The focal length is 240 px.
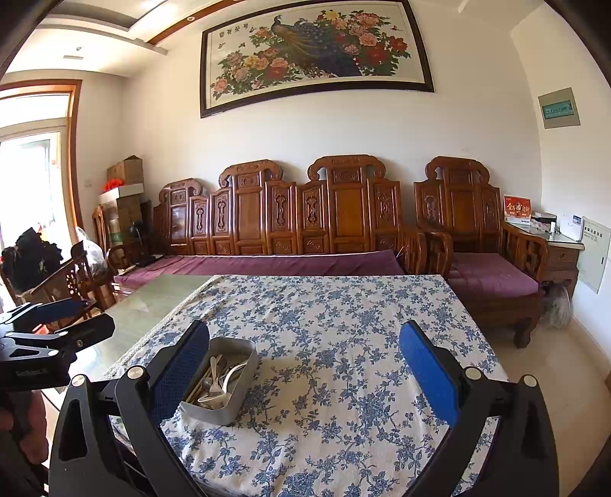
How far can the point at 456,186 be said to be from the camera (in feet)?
4.293

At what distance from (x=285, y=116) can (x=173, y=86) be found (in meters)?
1.272

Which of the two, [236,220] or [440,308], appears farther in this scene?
[236,220]

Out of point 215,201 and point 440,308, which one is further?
point 215,201

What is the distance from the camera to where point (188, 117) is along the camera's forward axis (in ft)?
5.298

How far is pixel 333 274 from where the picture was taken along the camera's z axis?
48.69 inches

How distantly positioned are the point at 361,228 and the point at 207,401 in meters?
1.355

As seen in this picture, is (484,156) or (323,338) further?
(484,156)

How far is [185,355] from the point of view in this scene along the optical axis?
89 mm

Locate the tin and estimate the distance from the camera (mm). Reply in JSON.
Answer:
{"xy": [222, 411], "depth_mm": 327}

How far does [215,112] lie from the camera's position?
1.547 metres

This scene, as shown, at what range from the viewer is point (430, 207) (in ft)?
4.546

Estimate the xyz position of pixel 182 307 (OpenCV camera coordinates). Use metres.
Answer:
(-0.448, 0.182, 0.772)

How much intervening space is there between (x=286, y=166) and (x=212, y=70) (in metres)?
1.150

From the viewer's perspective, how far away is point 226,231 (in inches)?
68.36

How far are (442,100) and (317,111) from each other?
925 millimetres

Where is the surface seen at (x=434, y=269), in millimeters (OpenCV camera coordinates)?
(645, 57, 1043)

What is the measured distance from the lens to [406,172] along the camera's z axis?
1427mm
